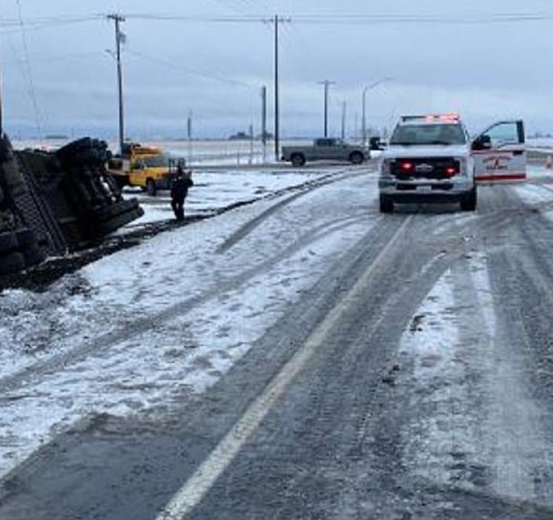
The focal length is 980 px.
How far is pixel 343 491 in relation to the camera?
16.6 ft

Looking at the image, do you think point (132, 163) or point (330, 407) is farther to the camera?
point (132, 163)

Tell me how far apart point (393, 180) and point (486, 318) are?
1127 centimetres

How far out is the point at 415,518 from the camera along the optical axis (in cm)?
469

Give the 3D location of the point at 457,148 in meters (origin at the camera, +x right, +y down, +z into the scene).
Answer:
(3.87, -2.38, 20.91)

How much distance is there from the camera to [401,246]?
594 inches

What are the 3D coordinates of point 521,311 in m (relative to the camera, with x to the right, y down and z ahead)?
(2.45, 0.51, 9.83)

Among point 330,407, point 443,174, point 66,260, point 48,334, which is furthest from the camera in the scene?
point 443,174

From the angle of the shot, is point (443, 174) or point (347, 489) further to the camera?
point (443, 174)

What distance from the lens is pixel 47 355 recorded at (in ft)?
27.9

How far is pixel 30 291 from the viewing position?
1205cm

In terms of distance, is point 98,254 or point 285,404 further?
point 98,254

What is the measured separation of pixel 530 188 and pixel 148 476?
24846 mm

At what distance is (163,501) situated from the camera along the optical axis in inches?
196

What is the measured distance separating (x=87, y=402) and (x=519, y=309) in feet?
15.9

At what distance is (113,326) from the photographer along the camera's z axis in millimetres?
9804

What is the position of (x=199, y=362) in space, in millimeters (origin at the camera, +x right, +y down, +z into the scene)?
(-632, 843, 8082)

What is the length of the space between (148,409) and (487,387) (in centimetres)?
240

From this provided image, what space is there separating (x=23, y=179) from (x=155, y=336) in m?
8.13

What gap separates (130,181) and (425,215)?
75.2 feet

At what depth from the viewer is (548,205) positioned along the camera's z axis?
2211 centimetres

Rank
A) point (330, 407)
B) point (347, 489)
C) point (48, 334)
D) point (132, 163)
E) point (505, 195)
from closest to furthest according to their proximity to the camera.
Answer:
point (347, 489)
point (330, 407)
point (48, 334)
point (505, 195)
point (132, 163)

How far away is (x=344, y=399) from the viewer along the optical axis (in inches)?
270
